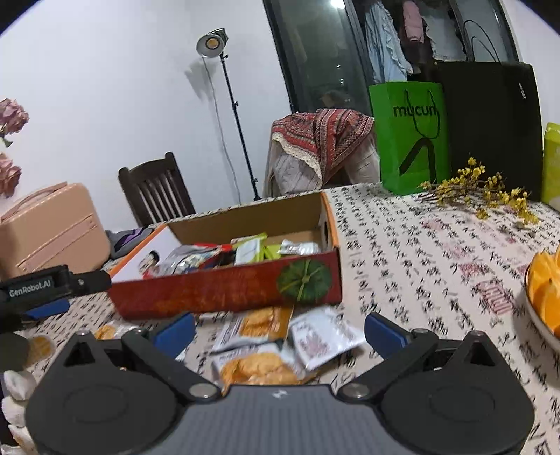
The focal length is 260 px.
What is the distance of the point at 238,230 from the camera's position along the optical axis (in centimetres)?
49.9

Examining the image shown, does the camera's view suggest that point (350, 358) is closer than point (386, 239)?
Yes

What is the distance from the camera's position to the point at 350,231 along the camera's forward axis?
0.446 meters

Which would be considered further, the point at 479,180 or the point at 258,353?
the point at 479,180

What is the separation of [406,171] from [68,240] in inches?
31.89

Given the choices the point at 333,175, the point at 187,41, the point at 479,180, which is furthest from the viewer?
the point at 187,41

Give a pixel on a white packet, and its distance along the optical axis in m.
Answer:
[324,338], 0.228 m

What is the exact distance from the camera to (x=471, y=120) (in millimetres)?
414

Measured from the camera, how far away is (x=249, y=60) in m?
1.504

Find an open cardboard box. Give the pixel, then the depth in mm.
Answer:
(224, 292), 290 mm

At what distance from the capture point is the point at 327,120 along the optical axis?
105.4cm

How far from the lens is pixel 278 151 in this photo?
1195 millimetres

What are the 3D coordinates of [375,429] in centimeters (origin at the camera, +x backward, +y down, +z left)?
(-4.2, 3.7, -1.9)

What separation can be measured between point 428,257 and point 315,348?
0.219m

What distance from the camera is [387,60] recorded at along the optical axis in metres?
1.824

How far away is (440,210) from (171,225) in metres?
0.548

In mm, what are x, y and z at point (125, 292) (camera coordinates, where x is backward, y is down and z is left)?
(-306, 53, 211)

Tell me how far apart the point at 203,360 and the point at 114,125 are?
104.0 cm

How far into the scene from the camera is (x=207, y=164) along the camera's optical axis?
1.657 meters
